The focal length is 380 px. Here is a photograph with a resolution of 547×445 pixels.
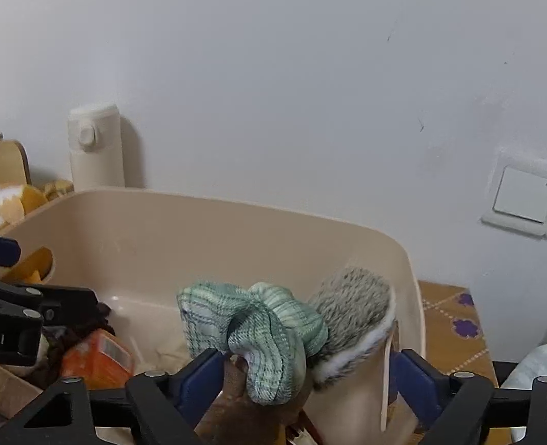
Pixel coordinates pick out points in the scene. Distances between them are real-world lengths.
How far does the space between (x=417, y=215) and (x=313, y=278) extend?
172 mm

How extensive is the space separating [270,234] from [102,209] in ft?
0.526

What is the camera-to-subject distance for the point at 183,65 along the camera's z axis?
0.396 m

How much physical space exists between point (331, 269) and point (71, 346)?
0.213m

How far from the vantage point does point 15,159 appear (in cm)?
42.4

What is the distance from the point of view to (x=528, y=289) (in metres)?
0.401

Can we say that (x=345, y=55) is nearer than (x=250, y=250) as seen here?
No

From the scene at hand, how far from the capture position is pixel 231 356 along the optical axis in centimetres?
16.6

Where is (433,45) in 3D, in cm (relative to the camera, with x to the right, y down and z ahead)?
(15.2, -18.1, 32.9)

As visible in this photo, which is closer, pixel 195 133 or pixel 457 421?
pixel 457 421

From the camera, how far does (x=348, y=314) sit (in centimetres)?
21.7

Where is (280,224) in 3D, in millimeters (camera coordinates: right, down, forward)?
(5, 2, 297)

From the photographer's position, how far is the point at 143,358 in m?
0.298

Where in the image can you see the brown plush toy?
(260, 416)

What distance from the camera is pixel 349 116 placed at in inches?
15.00

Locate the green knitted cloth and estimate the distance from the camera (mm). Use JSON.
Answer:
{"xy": [260, 334], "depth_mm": 158}

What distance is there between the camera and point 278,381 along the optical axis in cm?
15.1

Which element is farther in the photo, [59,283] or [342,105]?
[342,105]

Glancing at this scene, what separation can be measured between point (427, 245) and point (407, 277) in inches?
8.23
